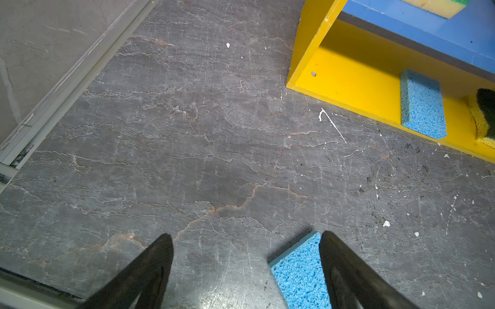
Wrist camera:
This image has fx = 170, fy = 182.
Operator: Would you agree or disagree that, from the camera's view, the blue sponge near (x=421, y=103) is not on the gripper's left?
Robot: Agree
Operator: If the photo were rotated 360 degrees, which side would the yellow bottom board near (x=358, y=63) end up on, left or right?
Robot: Right
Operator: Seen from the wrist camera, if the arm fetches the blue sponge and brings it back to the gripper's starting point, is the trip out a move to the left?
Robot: No
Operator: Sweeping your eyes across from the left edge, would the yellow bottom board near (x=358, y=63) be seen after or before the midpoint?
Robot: After
